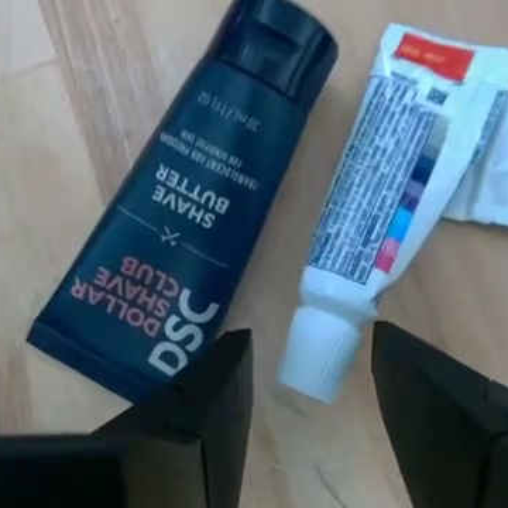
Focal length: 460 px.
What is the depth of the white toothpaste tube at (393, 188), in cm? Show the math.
Actual size ~ 9.2 cm
Opposite edges: (306, 392), (457, 41)
Size in pixels = sqrt((457 - 306)**2 + (392 - 41)**2) = 382 px
Depth = focal length * actual size / size in pixels = 460 * 9.2 / 382 = 11.1 cm
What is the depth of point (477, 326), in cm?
11.8
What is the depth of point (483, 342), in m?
0.118
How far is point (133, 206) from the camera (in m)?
0.107
